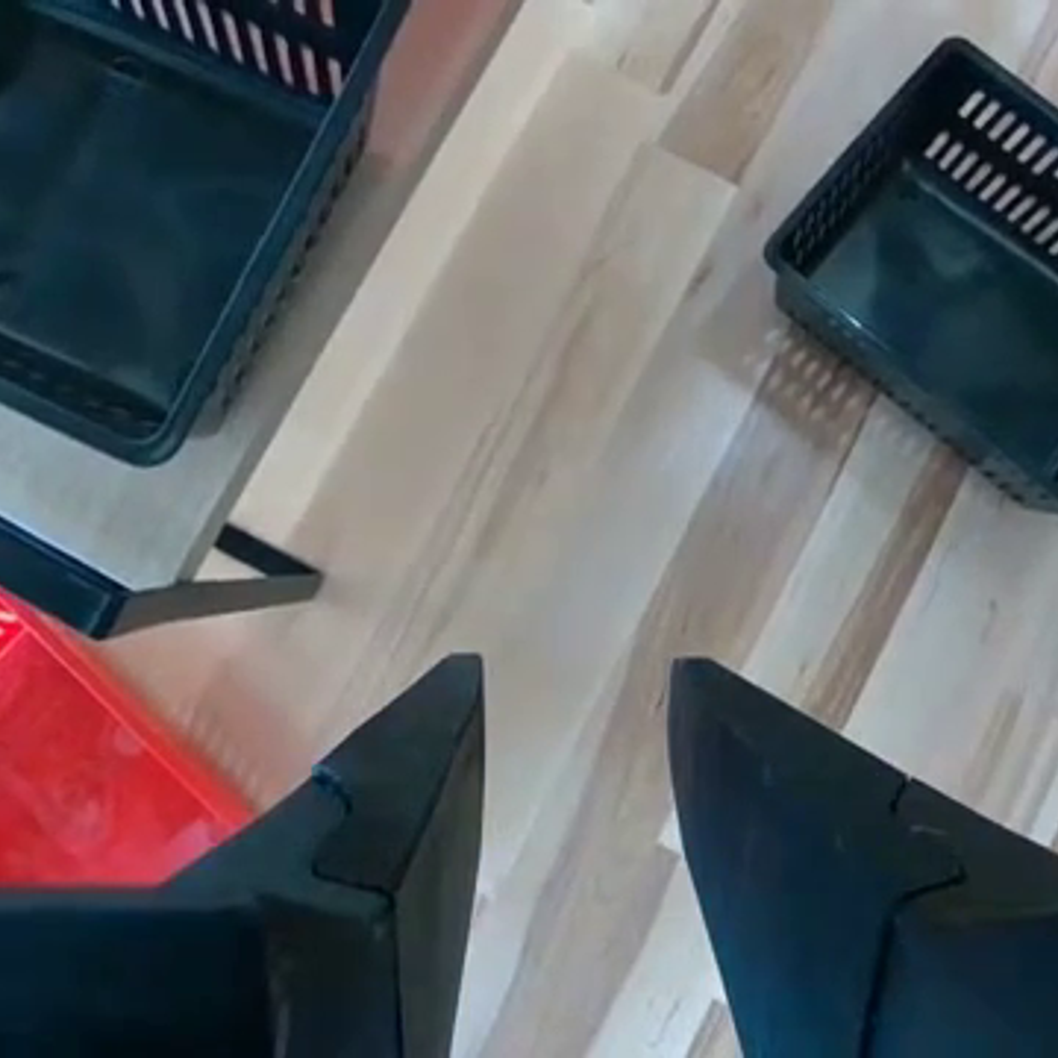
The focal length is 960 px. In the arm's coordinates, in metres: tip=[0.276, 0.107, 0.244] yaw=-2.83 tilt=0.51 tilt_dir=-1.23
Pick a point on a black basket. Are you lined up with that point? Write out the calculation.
Black basket: pixel (1000, 268)
Going straight down, the gripper lands at: (548, 693)
Error right in the picture ≈ 0.185 m
Error up in the picture ≈ 0.169 m
Picture right, in the arm's axes = (cos(yaw), sin(yaw)) = (cos(-2.83), sin(-2.83)) = (-0.952, -0.307)
Picture up, in the arm's axes = (-sin(yaw), cos(yaw)) = (0.307, -0.952)
Move = error right × picture right + error up × picture up = 0.185 × (-0.952, -0.307) + 0.169 × (0.307, -0.952) = (-0.124, -0.218) m
Goal = tip + move = (0.276, 0.107) + (-0.124, -0.218) = (0.152, -0.111) m
Length of the move = √((-0.124)² + (-0.218)²) = 0.251 m
Lined up (within 0.02 m)? 0.251 ≥ 0.02, so no
